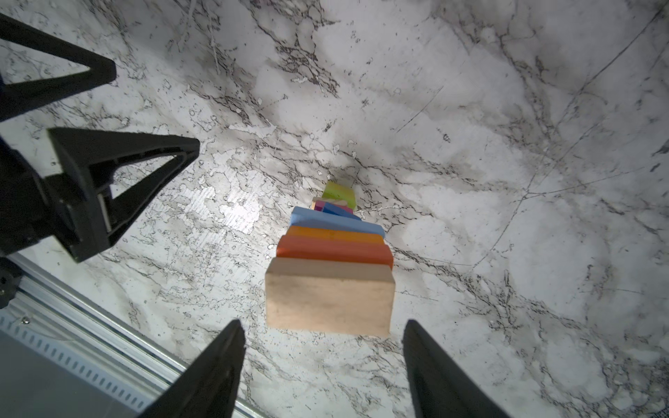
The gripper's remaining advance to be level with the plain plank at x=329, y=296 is 1.5 cm.
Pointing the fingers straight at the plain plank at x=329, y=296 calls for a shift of 0.3 cm right and 0.3 cm up.
